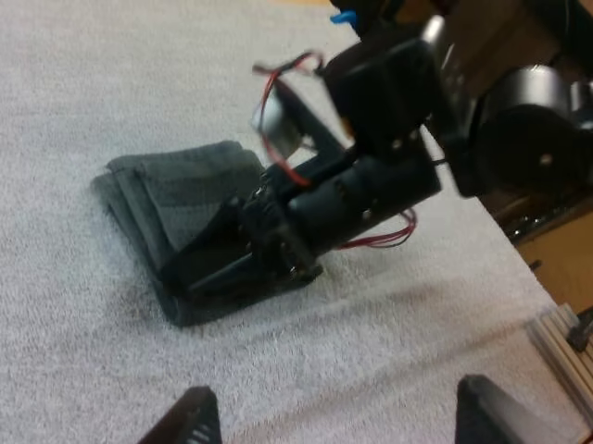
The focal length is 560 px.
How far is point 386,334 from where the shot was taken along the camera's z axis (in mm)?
481

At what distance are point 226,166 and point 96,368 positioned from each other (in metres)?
0.21

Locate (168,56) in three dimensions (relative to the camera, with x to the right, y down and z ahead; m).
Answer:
(-0.141, -0.177, 0.572)

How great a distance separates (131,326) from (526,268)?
0.44 meters

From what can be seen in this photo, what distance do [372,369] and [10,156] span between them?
0.32 metres

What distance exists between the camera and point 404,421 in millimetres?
435

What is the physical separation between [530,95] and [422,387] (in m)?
0.26

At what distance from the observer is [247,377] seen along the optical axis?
1.305 feet

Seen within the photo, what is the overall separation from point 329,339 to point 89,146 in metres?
0.25

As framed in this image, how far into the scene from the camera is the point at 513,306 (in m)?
0.58

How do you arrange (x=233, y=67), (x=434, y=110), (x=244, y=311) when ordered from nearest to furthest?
(x=434, y=110), (x=244, y=311), (x=233, y=67)

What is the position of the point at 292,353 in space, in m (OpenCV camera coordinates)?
(-0.012, 0.092, 0.427)

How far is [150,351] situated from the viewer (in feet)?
1.24

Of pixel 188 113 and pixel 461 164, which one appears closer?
pixel 461 164

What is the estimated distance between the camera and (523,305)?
0.59 m

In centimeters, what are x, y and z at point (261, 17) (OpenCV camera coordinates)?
(-5.8, -26.8, 70.6)

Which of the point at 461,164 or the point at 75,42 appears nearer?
the point at 461,164

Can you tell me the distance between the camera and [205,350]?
396mm

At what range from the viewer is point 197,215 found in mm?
446

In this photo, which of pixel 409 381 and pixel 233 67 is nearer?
pixel 409 381

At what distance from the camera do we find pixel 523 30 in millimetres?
1196

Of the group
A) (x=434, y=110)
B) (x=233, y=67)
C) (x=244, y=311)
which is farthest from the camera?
(x=233, y=67)

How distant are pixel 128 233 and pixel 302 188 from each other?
5.87 inches
